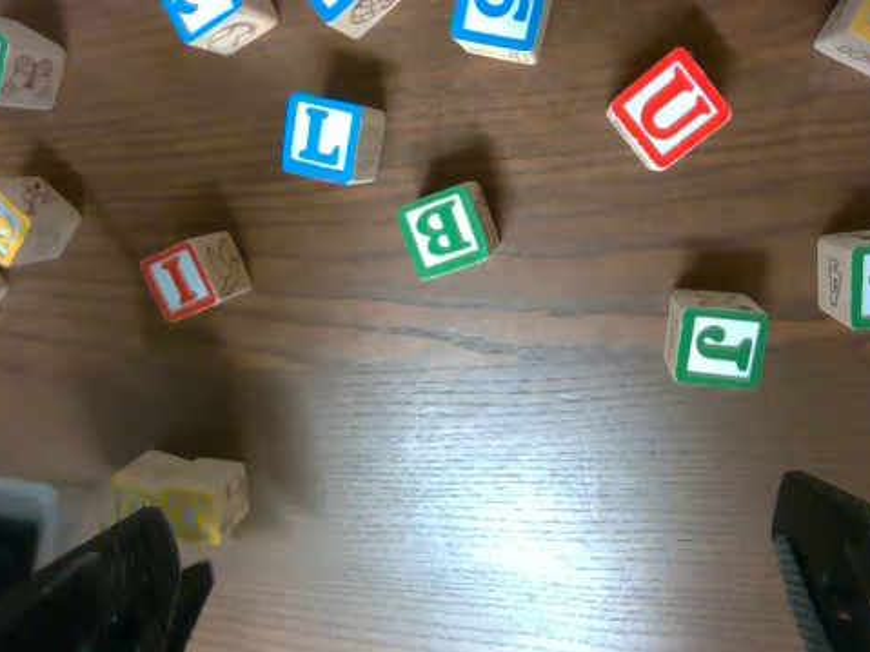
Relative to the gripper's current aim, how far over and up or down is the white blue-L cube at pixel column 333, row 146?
Left by 4.7 cm; up by 3.9 cm.
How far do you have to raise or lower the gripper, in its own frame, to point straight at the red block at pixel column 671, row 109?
Up by 5.5 cm.
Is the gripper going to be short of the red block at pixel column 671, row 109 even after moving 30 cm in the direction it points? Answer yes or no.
No.
